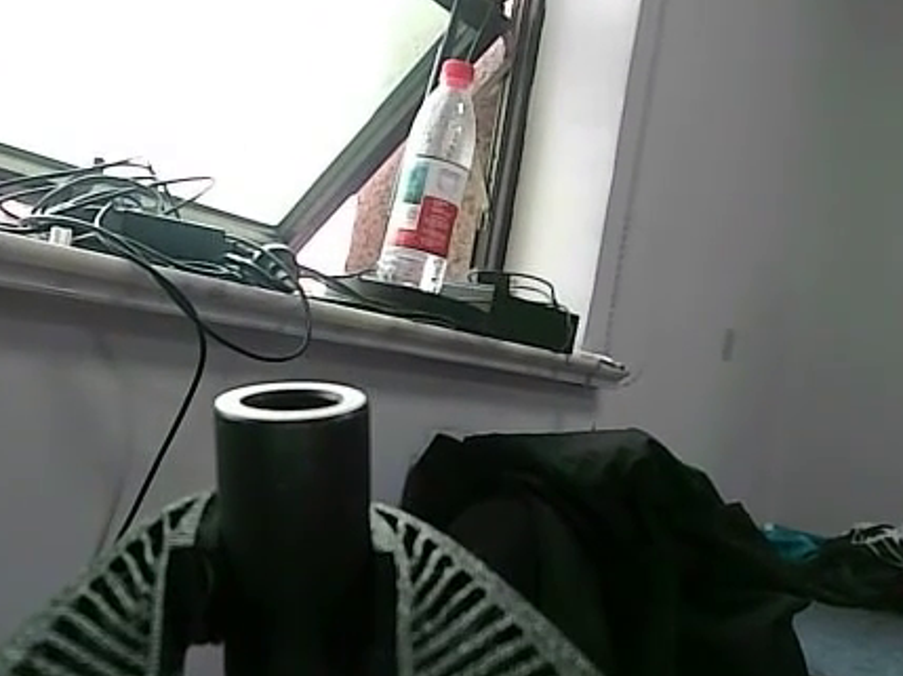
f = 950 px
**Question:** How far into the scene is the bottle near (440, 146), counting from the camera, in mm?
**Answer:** About 960 millimeters.

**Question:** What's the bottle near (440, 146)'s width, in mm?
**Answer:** That'd be about 68 millimeters.

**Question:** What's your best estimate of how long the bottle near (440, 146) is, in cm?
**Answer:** It comes to about 23.8 centimeters.

